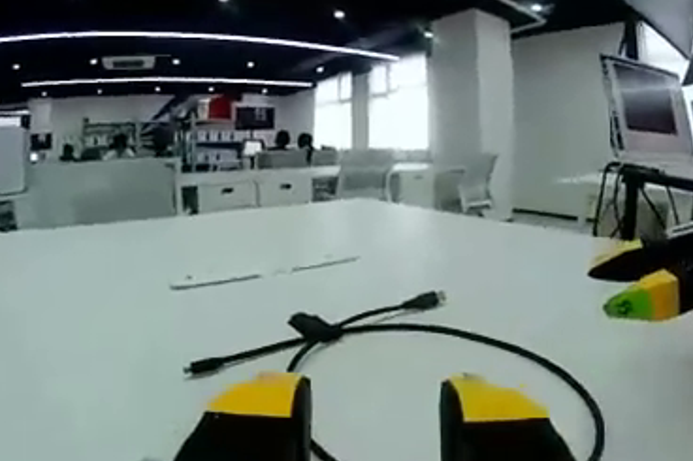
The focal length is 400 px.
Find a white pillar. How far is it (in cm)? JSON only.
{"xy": [471, 72], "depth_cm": 472.9}
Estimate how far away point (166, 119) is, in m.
6.347
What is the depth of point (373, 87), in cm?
685.7
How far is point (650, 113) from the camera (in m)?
0.825
